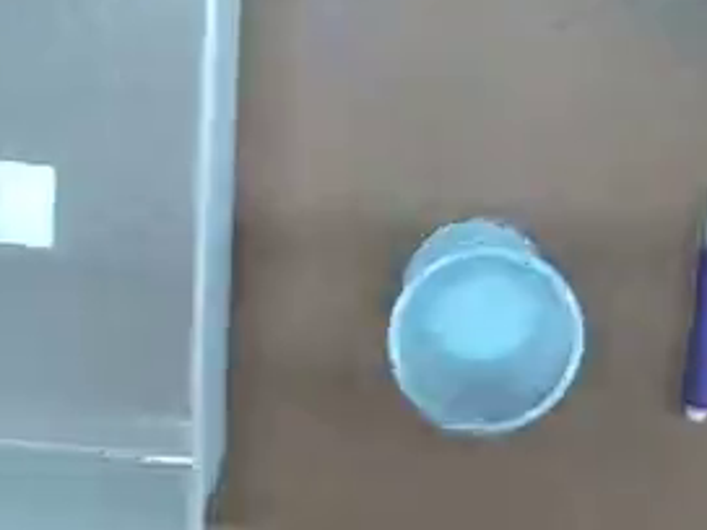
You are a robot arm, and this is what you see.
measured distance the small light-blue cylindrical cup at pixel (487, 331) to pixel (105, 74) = 24.6 centimetres
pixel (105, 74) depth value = 54.9 centimetres
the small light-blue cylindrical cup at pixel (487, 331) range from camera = 53.1 centimetres
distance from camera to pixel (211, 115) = 48.5 centimetres
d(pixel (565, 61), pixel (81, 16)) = 25.7 centimetres
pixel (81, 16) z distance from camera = 54.4 centimetres
